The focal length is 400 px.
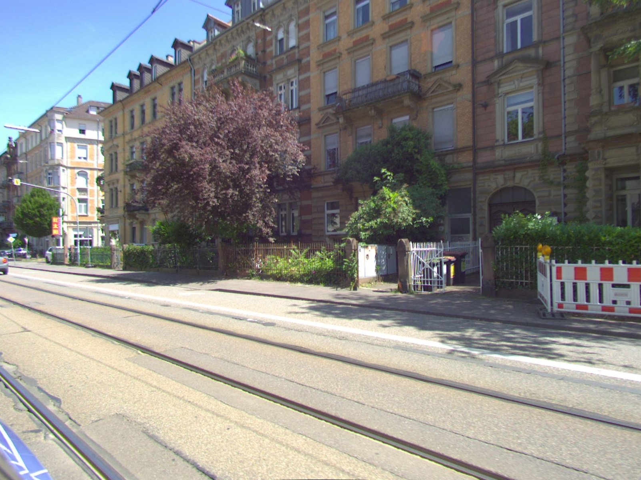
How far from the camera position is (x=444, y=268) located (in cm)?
1241

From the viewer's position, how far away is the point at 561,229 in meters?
9.36

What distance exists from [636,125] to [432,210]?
247 inches

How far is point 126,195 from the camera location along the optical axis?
124ft

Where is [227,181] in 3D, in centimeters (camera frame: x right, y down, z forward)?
(-372, -228, 1599)

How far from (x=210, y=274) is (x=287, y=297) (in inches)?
329

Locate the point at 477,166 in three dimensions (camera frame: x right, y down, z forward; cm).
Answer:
(645, -294, 1639)

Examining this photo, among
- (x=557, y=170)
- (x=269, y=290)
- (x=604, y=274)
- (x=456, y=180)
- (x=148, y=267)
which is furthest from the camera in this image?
(x=148, y=267)

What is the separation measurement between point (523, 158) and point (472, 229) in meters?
3.30

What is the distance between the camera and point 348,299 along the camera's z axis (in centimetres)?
1053

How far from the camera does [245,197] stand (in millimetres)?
17043

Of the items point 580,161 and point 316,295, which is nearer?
point 316,295

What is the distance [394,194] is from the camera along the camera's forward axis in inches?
584

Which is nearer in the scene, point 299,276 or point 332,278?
point 332,278

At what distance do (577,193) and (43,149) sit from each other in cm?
6761

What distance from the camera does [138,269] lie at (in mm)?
23770

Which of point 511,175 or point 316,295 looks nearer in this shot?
point 316,295

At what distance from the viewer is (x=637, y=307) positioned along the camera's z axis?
702 centimetres

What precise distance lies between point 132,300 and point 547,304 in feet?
34.9

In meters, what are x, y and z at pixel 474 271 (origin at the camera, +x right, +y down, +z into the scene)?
(6.10, 1.22, 15.82)

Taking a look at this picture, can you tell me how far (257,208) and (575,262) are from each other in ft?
40.3

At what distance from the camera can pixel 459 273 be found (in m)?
13.3

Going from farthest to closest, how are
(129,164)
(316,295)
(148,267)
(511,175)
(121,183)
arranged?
1. (121,183)
2. (129,164)
3. (148,267)
4. (511,175)
5. (316,295)
